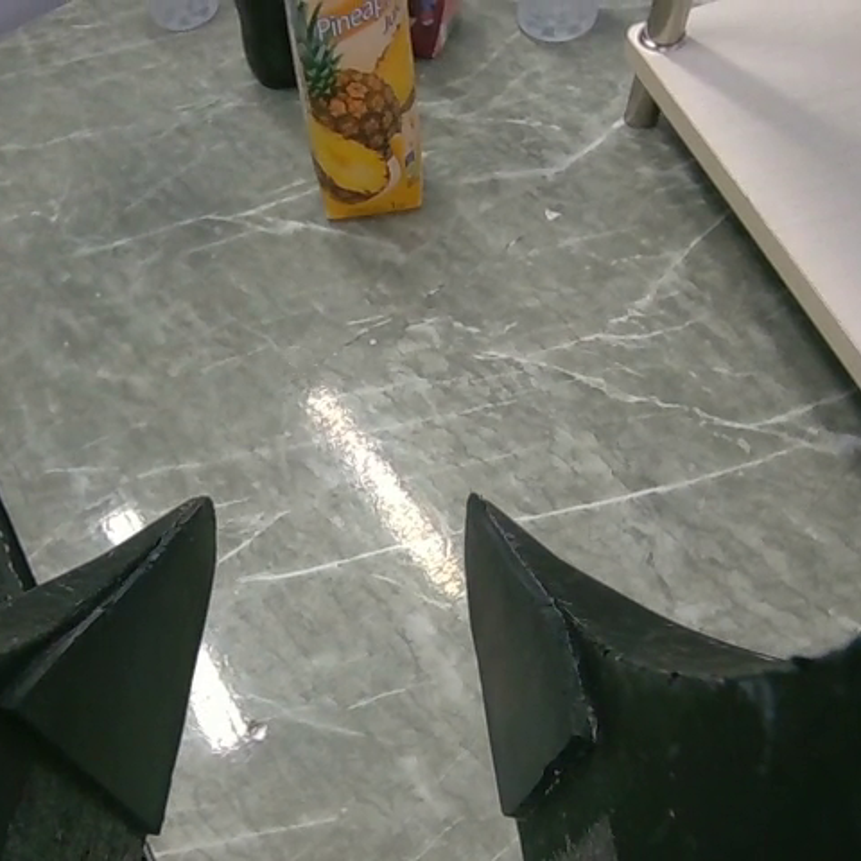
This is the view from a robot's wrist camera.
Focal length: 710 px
1. Is the pineapple juice carton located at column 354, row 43 positioned less than 30 inches from the arm's fingertips? Yes or no?
yes
